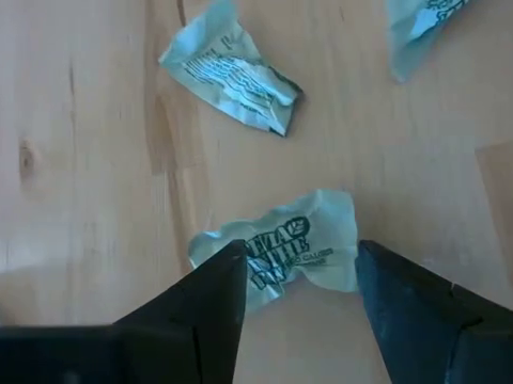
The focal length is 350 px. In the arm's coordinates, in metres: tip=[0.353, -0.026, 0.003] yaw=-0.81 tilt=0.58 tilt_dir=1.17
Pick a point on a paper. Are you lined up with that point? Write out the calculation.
Paper: pixel (211, 59)
Where the gripper would land: (304, 255)
Error right in the image ≈ -0.028 m
Error up in the image ≈ 0.066 m
Image right, in the arm's axes = (cos(yaw), sin(yaw)) = (cos(-0.81), sin(-0.81)) = (0.689, -0.724)
Image up, in the arm's axes = (-sin(yaw), cos(yaw)) = (0.724, 0.689)
Move = error right × image right + error up × image up = -0.028 × (0.689, -0.724) + 0.066 × (0.724, 0.689) = (0.028, 0.066) m
Target = tip + move = (0.353, -0.026) + (0.028, 0.066) = (0.381, 0.040) m
Distance to move = √(0.028² + 0.066²) = 0.072 m
Lined up (within 0.02 m)? 0.072 ≥ 0.02, so no
